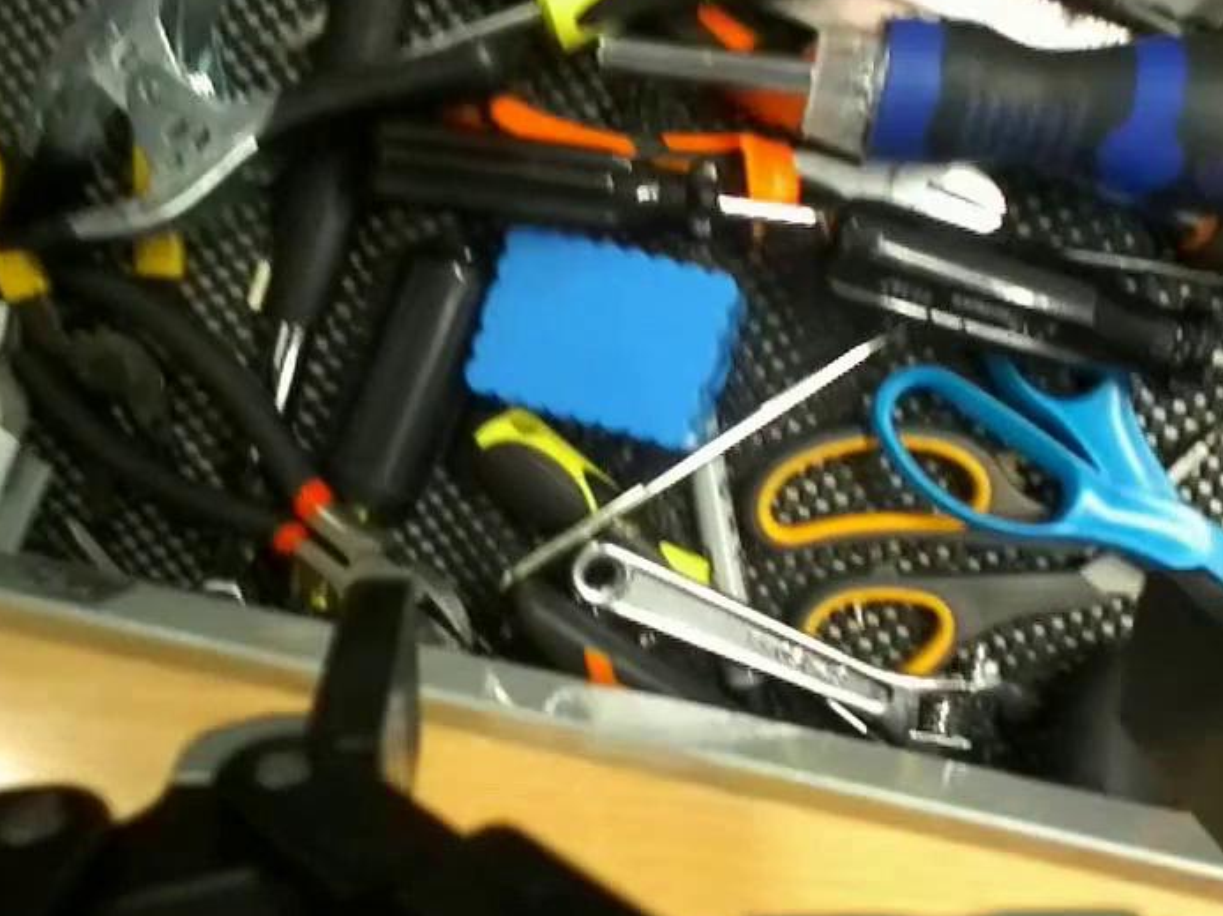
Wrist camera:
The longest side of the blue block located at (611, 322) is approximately 72 mm.
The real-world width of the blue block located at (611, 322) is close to 50 mm.
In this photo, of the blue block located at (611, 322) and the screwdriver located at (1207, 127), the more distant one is the blue block.
